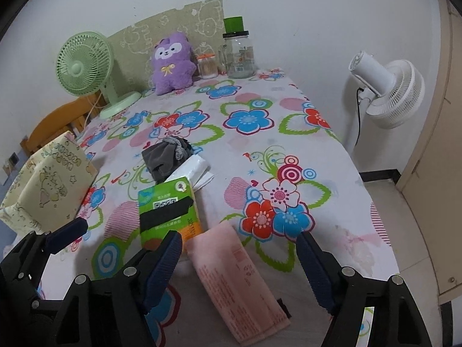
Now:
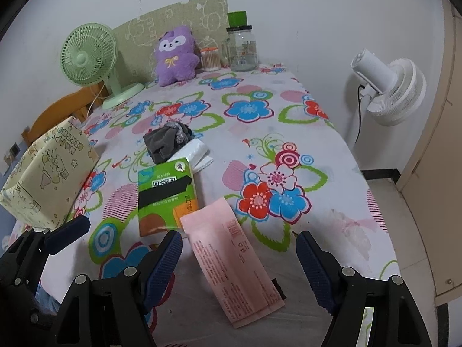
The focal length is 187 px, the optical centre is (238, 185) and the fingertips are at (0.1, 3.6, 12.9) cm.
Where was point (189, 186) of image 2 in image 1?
[191, 208]
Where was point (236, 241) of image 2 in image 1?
[241, 264]
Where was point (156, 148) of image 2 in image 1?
[155, 166]
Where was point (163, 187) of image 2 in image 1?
[164, 209]
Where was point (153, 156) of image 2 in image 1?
[152, 173]
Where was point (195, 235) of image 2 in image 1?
[200, 260]
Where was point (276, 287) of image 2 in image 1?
[282, 307]
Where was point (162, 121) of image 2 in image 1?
[160, 134]
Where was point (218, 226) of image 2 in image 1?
[223, 250]
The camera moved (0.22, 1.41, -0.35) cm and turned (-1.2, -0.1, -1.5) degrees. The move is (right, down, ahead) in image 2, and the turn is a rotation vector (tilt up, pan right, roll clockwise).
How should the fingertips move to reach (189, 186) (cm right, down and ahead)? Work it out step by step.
In image 1: (191, 208)
Lens distortion: small
With the camera's turn undone = (191, 208) rotated by (1.2, 0.1, 1.5) degrees = (191, 203)
Shift in y = 203 − 186 = 17 px
Pixels from centre = 203 − 185 = 18 px
Depth = (focal length × move down − pixels from centre × move ahead) / shift = (187 × 1.41 − 18 × (-0.35)) / 17 = (263.67 − (-6.3)) / 17 = 269.97 / 17 = 15.9 cm
Right of the camera = (x − centre x) × depth / focal length = (189 − 238) × 15.9 / 187 = -4.2 cm
Down from the camera = (y − centre y) × depth / focal length = (186 − 185) × 15.9 / 187 = 0.1 cm
From the fingertips = (right, down, depth) − fingertips = (-4.2, 0.1, 15.9) − (0.1, 3.6, 12.9) = (-4.3, -3.5, 3.0) cm
Is that point where the fingertips would close? no
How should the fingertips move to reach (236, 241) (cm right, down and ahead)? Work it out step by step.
In image 1: (241, 264)
Lens distortion: too large to triangulate
Depth by eye ≈ 11.1 cm
Right of the camera = (x − centre x) × depth / focal length = (236 − 238) × 11.1 / 187 = -0.1 cm
Down from the camera = (y − centre y) × depth / focal length = (241 − 185) × 11.1 / 187 = 3.3 cm
From the fingertips = (right, down, depth) − fingertips = (-0.1, 3.3, 11.1) − (0.1, 3.6, 12.9) = (-0.2, -0.3, -1.8) cm
Is that point where the fingertips would close? yes
